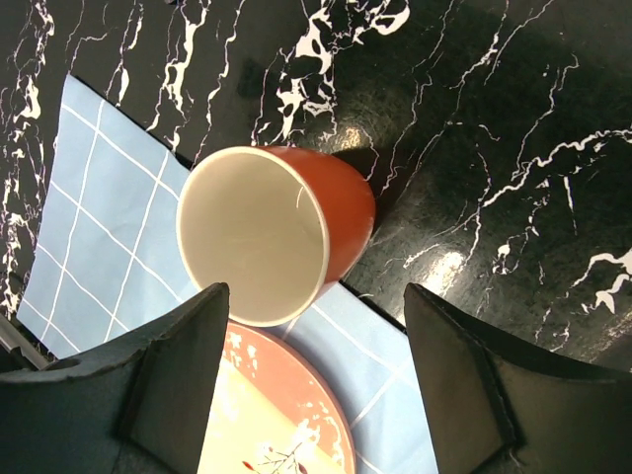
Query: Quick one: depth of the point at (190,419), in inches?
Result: 4.1 in.
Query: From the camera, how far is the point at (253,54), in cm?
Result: 26.3 cm.
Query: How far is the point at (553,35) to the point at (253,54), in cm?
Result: 17.9 cm.
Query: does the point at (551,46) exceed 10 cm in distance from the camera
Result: Yes.
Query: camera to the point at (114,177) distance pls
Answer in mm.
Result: 346 mm.
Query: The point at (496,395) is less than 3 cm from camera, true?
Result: No.
